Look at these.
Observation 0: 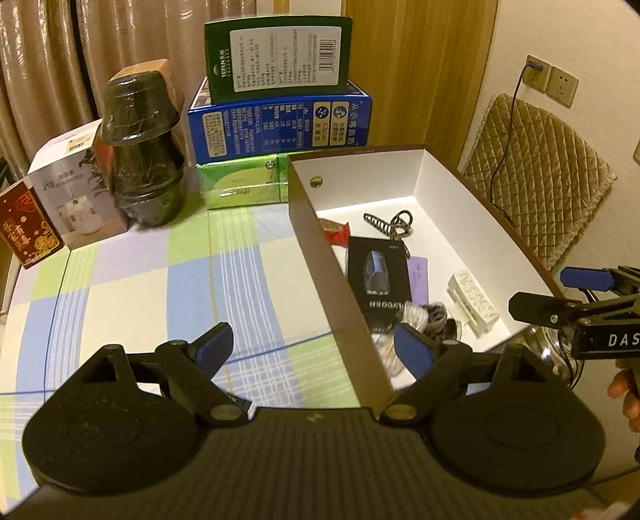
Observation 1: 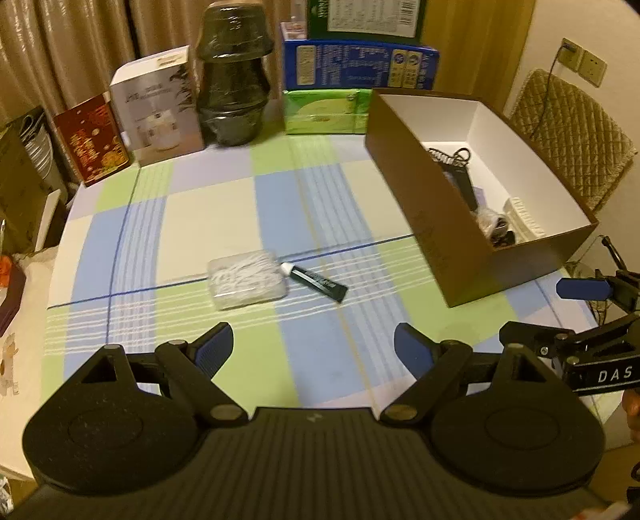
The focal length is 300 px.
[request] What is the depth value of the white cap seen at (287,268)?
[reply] around 0.350 metres
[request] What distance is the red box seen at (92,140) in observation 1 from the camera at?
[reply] around 0.385 metres
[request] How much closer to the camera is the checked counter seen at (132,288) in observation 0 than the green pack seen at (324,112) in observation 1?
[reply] 0.113 metres
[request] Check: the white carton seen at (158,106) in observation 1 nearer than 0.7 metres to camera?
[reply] yes
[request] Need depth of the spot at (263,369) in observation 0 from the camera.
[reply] around 0.323 metres
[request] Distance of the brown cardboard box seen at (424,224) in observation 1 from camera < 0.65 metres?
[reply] yes
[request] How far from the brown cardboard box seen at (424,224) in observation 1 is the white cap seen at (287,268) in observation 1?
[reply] around 0.181 metres
